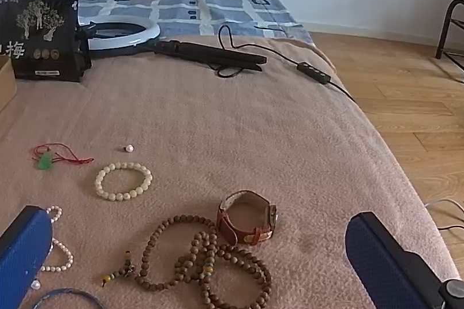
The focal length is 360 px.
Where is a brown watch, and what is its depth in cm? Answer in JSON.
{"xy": [242, 198], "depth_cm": 35.3}
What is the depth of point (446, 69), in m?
1.548
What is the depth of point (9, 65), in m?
0.496
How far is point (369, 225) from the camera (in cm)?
9.2
